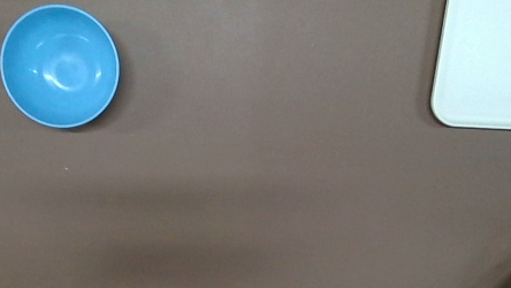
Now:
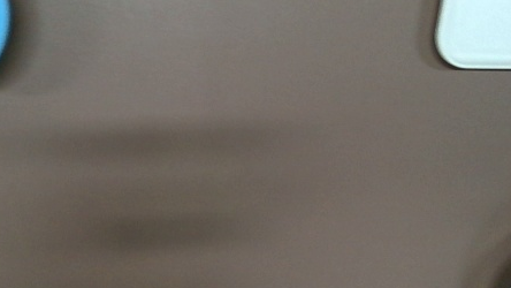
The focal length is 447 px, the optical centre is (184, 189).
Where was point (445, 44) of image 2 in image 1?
[438, 108]
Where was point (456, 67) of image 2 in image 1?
[447, 125]
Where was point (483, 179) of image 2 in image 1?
[474, 215]
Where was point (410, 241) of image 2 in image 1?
[413, 263]
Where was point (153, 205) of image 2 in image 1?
[207, 222]
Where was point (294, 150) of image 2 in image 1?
[319, 184]
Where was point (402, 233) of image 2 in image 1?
[407, 256]
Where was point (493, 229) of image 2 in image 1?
[484, 258]
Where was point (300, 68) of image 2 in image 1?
[326, 122]
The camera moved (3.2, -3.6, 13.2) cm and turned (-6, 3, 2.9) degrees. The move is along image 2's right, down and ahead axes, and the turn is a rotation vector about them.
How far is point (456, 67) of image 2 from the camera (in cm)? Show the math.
In image 1: (447, 125)
Lens distortion: small
Without the rotation = (447, 125) rotated by (6, -3, -2.9) degrees = (417, 66)
Disparity in x = 417 - 456 = -39 px
Pixels from centre = 417 - 184 = 233 px
Depth = (focal length * move right - pixels from centre * move ahead) / disparity = (447 * 3.2 - 233 * 13.2) / (-39) = (1430.4 - 3075.6) / (-39) = -1645.2 / (-39) = 42.2 cm
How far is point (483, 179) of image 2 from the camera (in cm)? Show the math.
In image 1: (474, 215)
Lens distortion: small
Without the rotation = (474, 215) rotated by (6, -3, -2.9) degrees = (442, 154)
Disparity in x = 442 - 483 = -41 px
Pixels from centre = 442 - 184 = 258 px
Depth = (focal length * move right - pixels from centre * move ahead) / disparity = (447 * 3.2 - 258 * 13.2) / (-41) = (1430.4 - 3405.6) / (-41) = -1975.2 / (-41) = 48.2 cm
